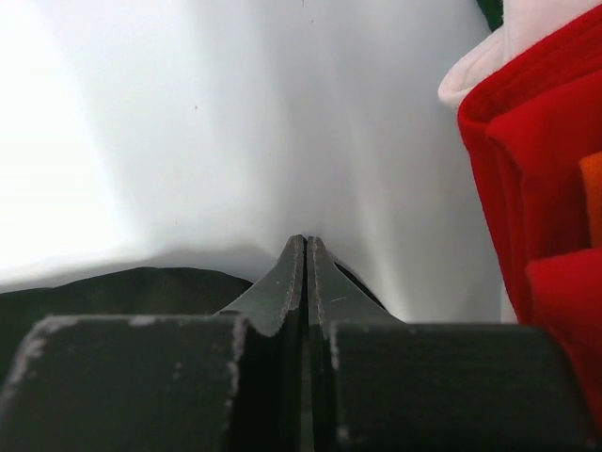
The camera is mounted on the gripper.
the spot at pixel (245, 108) compared to the spot at pixel (80, 255), nearer - the spot at pixel (245, 108)
measured depth of the spot at pixel (405, 130) - 0.163m
the spot at pixel (291, 194) distance from lens - 0.179m
